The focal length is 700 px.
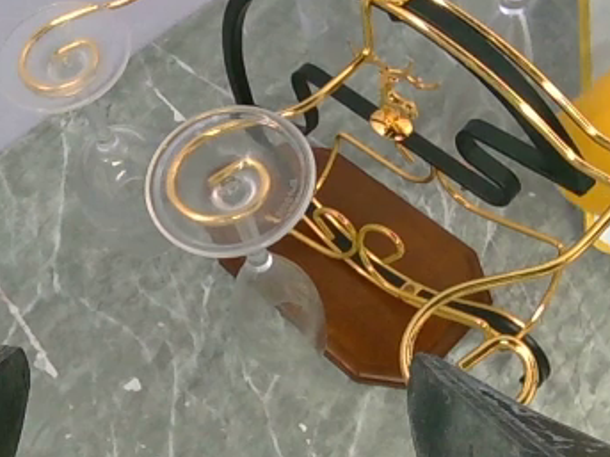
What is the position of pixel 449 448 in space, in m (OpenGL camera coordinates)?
(0.025, -0.039, -0.123)

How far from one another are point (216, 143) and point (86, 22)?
11.0 centimetres

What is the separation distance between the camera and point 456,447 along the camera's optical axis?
0.393ft

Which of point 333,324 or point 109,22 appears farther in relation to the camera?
point 333,324

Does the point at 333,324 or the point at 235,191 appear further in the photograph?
the point at 333,324

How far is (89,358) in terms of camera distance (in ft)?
1.77

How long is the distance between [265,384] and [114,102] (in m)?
0.31

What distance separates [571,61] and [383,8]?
0.39 metres

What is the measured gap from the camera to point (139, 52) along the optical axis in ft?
2.23

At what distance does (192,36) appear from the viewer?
684 millimetres

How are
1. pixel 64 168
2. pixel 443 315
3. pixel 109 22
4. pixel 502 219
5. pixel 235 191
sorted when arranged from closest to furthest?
pixel 235 191
pixel 109 22
pixel 443 315
pixel 502 219
pixel 64 168

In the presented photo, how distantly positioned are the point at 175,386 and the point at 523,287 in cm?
27.7

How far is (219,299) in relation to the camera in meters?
0.56

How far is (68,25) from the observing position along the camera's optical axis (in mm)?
345

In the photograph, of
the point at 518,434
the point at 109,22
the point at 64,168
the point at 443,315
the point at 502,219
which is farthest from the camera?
the point at 64,168

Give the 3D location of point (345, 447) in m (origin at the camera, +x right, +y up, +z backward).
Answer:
(0.029, -0.158, -0.500)

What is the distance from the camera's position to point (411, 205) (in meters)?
0.58

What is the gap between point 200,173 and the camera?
0.963 ft

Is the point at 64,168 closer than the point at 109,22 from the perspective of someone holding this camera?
No

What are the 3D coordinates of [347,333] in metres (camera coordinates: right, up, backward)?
(0.031, -0.079, -0.524)

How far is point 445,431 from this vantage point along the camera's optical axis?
125 mm

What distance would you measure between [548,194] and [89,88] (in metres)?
0.39

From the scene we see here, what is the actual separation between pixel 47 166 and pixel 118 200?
0.23 meters
